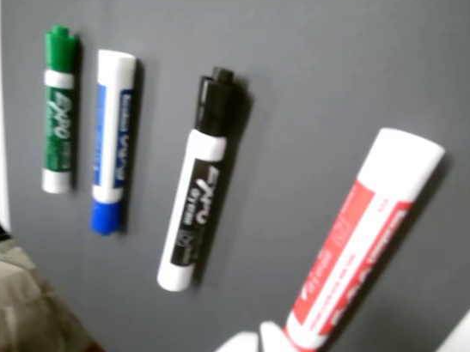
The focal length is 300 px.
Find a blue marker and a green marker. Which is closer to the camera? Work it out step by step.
Blue marker: pixel (115, 64), depth: about 15.6 cm
Green marker: pixel (58, 75), depth: about 19.5 cm
Compare the depths: 15.6 < 19.5
Answer: blue marker
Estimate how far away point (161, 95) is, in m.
0.159
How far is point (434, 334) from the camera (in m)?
0.103
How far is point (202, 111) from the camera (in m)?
0.126
